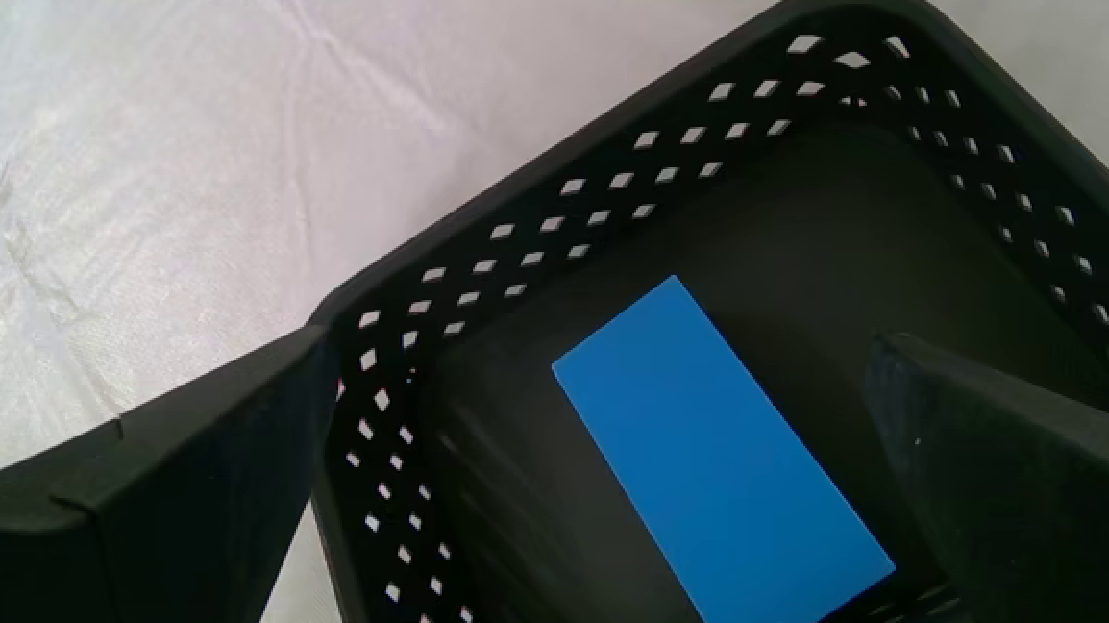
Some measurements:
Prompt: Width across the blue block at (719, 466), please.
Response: 0.042 m

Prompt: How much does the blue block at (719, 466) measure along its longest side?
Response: 0.083 m

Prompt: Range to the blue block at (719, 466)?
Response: 0.178 m

